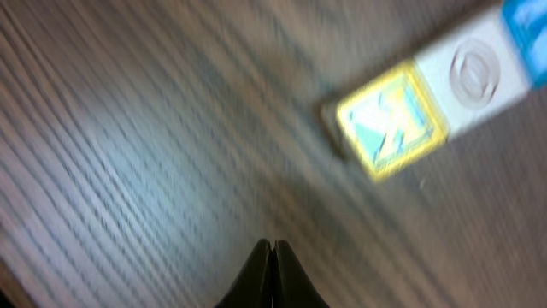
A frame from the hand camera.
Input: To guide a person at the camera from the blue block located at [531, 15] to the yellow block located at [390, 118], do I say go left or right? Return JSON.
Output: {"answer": "left"}
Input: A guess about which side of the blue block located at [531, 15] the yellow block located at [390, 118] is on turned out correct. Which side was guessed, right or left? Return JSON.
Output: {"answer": "left"}
